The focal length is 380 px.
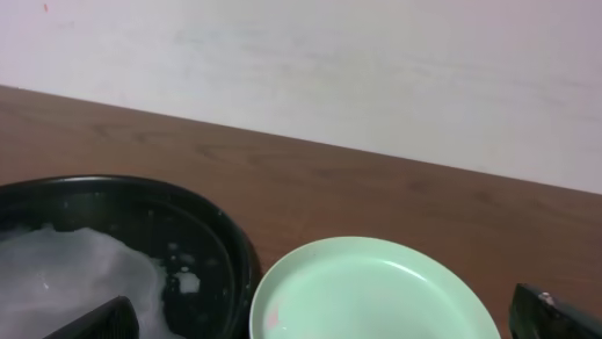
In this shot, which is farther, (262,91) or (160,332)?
(262,91)

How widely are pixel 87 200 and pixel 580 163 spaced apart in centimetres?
66.7

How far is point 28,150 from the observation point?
547mm

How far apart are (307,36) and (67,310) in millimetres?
467

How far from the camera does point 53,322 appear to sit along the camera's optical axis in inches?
11.32

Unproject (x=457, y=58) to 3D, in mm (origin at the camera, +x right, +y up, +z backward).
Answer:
(224, 158, -534)

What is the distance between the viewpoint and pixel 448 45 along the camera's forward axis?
0.531 metres

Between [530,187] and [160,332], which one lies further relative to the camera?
[530,187]

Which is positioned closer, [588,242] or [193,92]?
[588,242]

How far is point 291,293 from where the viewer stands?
0.312 m

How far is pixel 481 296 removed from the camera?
0.344 metres

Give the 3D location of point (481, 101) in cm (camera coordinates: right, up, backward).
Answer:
(26.6, 9.9, -54.6)

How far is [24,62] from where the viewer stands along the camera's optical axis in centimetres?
76.2

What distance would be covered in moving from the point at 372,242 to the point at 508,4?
378mm

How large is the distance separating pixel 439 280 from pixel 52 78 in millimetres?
799

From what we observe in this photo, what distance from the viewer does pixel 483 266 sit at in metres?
0.382

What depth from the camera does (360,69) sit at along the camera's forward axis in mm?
578

